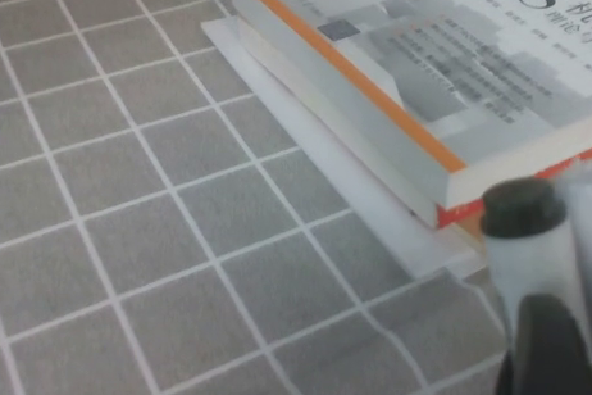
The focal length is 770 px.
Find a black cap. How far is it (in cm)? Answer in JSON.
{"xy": [522, 208], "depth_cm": 13.2}
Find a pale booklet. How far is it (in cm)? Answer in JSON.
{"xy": [473, 50], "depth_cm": 34.5}
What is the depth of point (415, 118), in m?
0.308
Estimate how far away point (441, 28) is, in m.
0.358
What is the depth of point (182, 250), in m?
0.311
